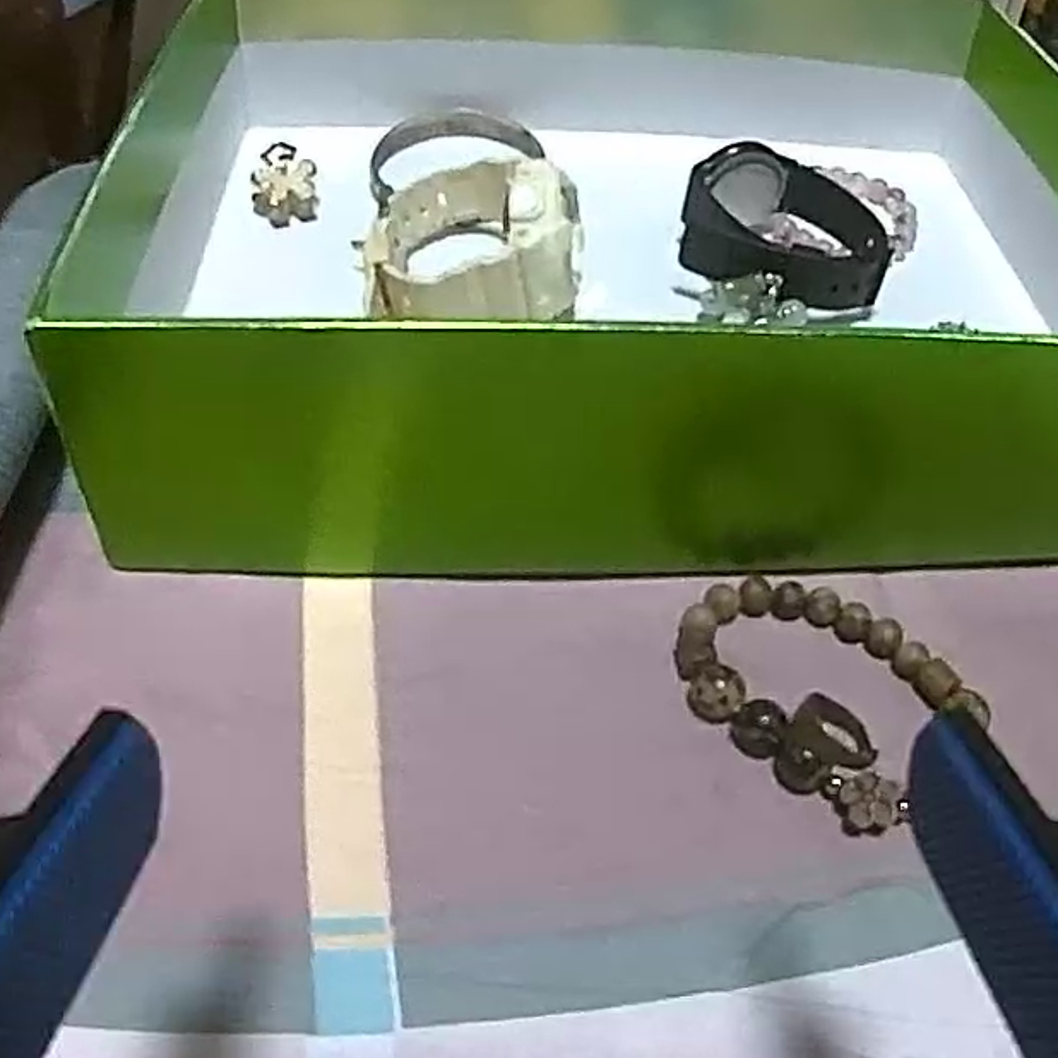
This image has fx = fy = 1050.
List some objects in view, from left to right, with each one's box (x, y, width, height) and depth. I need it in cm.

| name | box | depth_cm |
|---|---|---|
| small flower charm | [250, 142, 68, 87] | 31.9 |
| beige bracelet | [361, 158, 221, 164] | 27.0 |
| brown bead bracelet | [675, 575, 315, 260] | 20.4 |
| black wristwatch | [680, 140, 212, 172] | 31.8 |
| small flower charm | [823, 769, 83, 68] | 19.7 |

